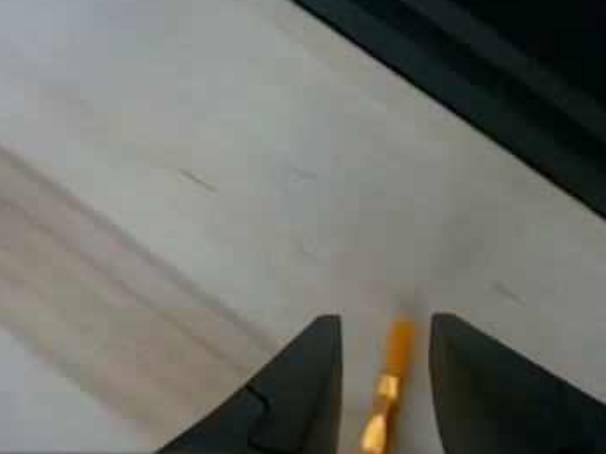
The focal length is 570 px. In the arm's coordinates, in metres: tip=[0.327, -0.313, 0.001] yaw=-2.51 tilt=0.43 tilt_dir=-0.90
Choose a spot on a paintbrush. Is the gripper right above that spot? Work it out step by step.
Paintbrush: at (380, 423)
Where the gripper would land: (384, 330)
Offset right in the picture ≈ -0.001 m
Offset up in the picture ≈ -0.019 m
Picture right, in the arm's axes = (cos(yaw), sin(yaw)) = (cos(-2.51), sin(-2.51)) = (-0.807, -0.590)
Picture up, in the arm's axes = (-sin(yaw), cos(yaw)) = (0.590, -0.807)
Move = offset right × picture right + offset up × picture up = -0.001 × (-0.807, -0.590) + (-0.019) × (0.590, -0.807) = (-0.010, 0.016) m
Goal = tip + move = (0.327, -0.313) + (-0.010, 0.016) = (0.317, -0.297) m
Distance to move = √((-0.010)² + 0.016²) = 0.019 m
Lined up (within 0.02 m)? 0.019 < 0.02, so yes
